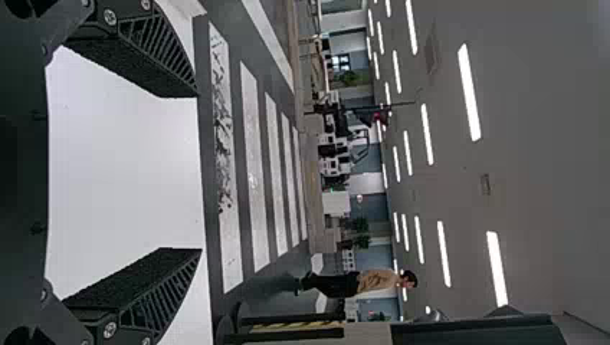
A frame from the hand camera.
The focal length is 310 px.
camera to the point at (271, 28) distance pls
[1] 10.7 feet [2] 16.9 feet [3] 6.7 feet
[2] 16.9 feet
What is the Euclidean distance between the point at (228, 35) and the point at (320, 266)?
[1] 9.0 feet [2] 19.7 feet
[2] 19.7 feet
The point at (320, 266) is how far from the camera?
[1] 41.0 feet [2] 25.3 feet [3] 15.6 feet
[2] 25.3 feet
